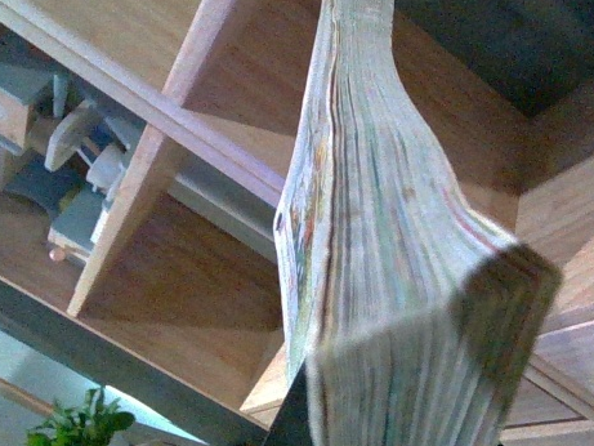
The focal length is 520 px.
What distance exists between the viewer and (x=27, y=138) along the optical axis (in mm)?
607

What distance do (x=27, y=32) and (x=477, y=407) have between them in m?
0.410

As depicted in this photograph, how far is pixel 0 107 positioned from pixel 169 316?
47.4cm

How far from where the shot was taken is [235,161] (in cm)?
39.2

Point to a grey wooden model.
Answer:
[47, 155]

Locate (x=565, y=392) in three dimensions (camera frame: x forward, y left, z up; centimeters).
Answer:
(47.2, -25.3, -16.0)

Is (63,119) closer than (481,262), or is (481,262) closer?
(481,262)

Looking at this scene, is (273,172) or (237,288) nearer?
(273,172)

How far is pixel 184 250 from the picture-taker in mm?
998

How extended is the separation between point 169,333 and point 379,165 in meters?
0.907

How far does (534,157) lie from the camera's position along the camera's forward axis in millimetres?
558

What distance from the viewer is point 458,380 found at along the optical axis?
59 millimetres

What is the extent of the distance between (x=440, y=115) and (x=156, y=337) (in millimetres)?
635

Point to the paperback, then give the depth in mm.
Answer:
(388, 257), 63 mm

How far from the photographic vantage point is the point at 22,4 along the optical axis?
1.167 ft

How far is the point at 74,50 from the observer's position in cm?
36.8

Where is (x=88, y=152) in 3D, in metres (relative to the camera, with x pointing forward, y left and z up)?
(0.655, 0.262, 0.089)

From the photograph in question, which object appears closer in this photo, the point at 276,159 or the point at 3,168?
the point at 276,159

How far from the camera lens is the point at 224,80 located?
0.399 meters
